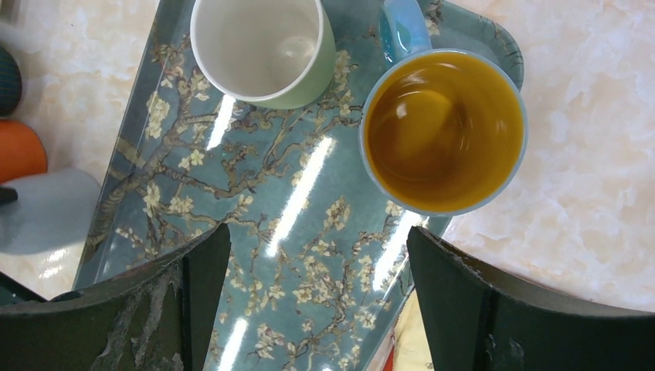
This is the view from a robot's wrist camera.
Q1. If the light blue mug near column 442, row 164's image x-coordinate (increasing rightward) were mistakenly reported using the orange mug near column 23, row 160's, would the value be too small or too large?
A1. too small

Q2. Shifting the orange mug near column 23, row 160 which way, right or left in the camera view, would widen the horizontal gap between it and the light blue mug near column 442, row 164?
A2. left

